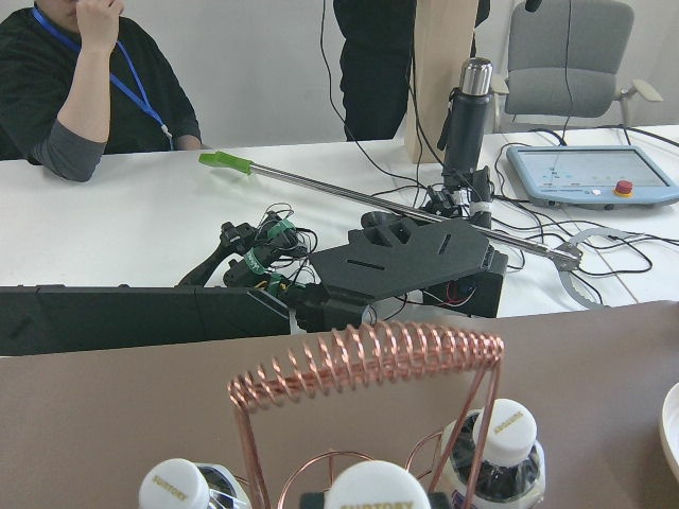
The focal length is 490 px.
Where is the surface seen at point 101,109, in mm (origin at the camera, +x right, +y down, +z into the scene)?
(-447, -277, 923)

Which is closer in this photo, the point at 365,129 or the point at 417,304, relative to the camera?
the point at 417,304

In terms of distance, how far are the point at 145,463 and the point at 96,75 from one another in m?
0.706

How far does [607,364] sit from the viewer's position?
0.618 metres

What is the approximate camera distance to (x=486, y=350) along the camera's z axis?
24.5cm

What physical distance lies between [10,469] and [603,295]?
85.7cm

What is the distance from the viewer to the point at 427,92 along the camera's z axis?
0.948 meters

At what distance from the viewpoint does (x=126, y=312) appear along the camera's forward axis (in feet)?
2.039

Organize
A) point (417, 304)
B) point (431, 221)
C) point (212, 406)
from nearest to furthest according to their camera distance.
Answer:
point (212, 406)
point (417, 304)
point (431, 221)

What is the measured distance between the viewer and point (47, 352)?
0.655m

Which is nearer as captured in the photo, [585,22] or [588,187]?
[588,187]

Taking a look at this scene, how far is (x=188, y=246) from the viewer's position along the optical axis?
884mm

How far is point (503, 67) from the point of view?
2.015m

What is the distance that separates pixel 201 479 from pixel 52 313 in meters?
0.432

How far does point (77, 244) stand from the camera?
0.877 m

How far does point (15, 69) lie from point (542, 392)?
108.8 centimetres

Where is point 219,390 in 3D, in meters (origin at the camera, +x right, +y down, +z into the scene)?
(-0.139, 0.154, 0.569)

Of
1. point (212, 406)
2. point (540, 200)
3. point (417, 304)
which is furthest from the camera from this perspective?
point (540, 200)

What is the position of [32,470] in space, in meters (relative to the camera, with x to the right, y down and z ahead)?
(-0.311, 0.215, 0.495)

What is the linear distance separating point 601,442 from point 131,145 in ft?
3.489

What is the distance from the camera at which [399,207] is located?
0.909 m

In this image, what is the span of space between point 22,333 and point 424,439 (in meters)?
0.524

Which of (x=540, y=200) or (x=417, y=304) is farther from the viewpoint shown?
(x=540, y=200)
